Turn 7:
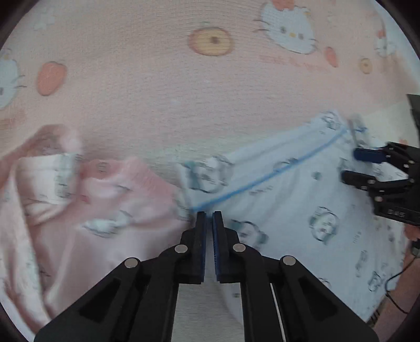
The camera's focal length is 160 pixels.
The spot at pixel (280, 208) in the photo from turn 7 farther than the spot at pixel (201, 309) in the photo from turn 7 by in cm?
Approximately 3.6 cm
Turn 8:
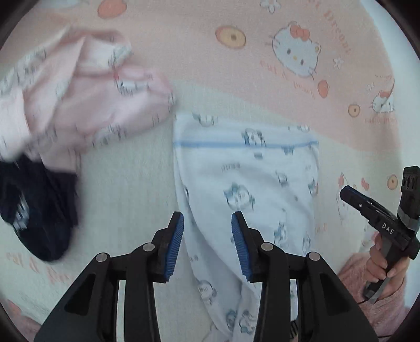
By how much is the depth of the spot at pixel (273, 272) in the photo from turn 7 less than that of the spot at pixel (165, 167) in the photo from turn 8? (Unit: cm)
10.1 cm
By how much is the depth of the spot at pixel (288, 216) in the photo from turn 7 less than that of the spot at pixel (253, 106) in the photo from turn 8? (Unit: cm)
8.5 cm
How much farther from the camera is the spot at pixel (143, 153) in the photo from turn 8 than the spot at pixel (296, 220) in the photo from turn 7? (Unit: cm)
2.3 cm
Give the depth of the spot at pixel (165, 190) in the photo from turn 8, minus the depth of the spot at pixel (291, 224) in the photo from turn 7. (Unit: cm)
2.3 cm
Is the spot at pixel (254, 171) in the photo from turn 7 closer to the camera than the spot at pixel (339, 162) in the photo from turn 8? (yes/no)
Yes
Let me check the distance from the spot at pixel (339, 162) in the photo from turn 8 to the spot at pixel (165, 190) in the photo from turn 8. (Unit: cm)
Approximately 34.2 cm
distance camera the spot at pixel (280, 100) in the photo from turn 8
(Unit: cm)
Approximately 24.9 cm
